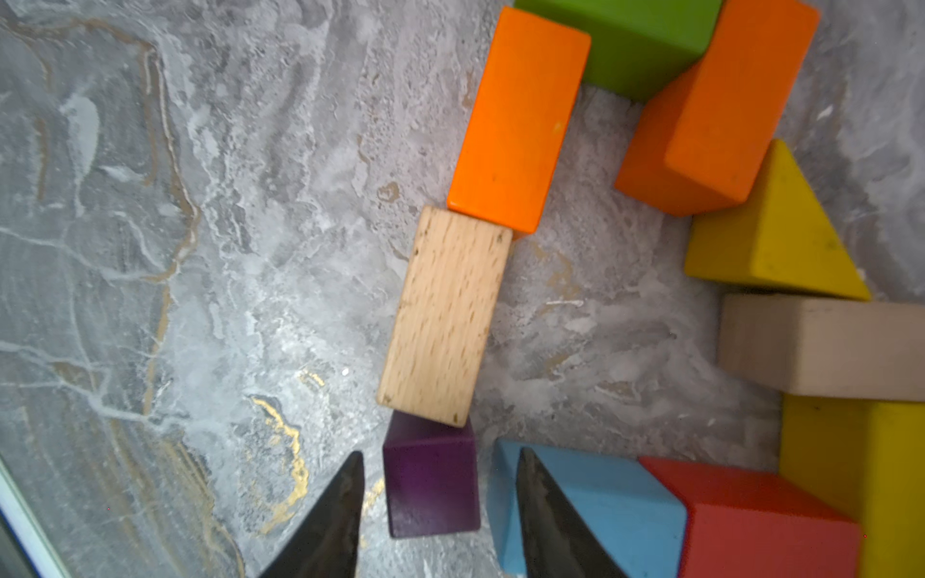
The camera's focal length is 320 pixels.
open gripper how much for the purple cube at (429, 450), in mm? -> about 28 mm
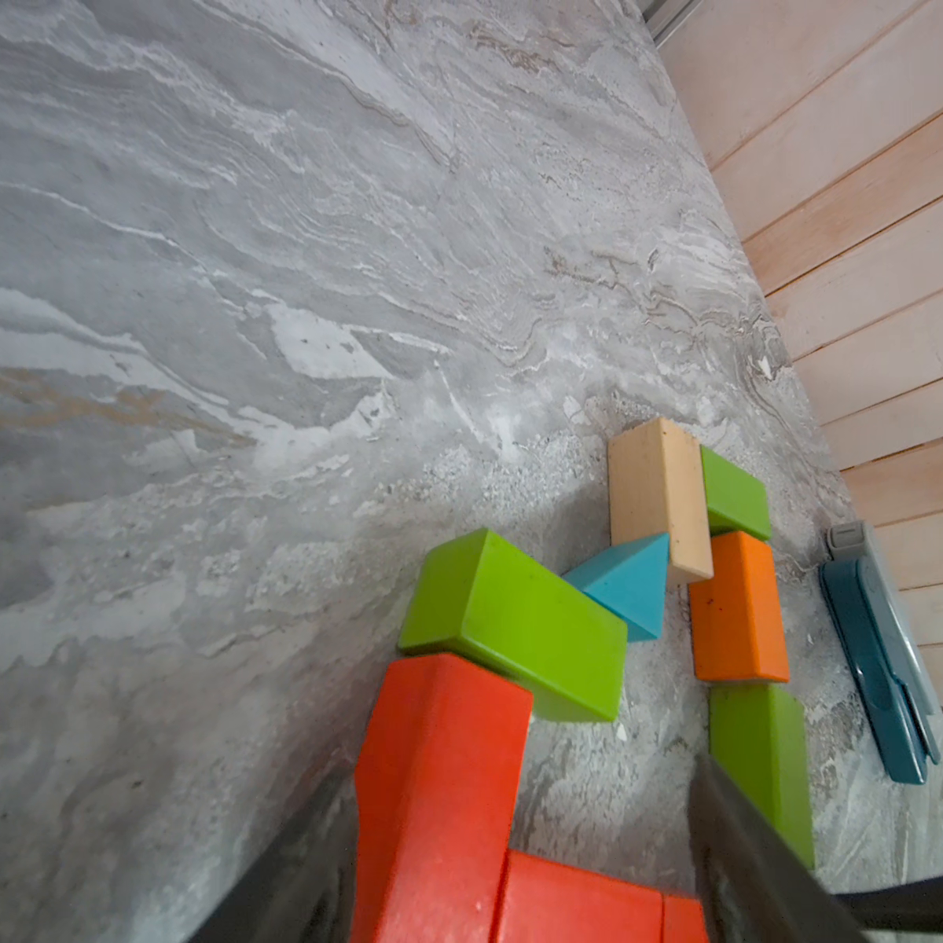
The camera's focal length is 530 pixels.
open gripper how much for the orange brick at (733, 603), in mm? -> about 40 mm
